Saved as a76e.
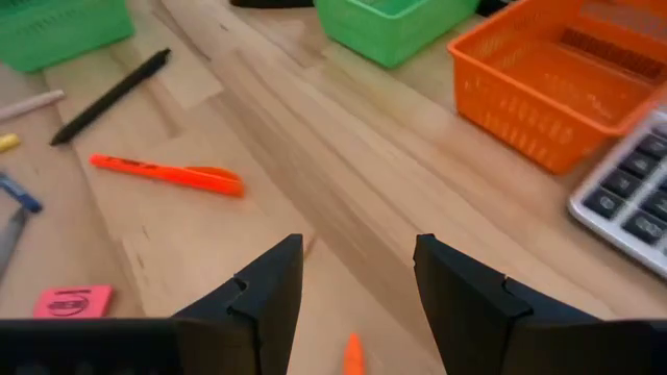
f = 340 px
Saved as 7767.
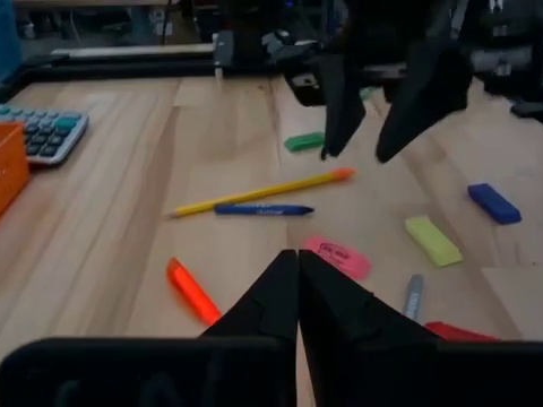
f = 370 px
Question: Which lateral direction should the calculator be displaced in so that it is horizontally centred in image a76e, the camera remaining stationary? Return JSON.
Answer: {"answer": "left"}

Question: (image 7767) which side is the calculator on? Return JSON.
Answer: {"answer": "left"}

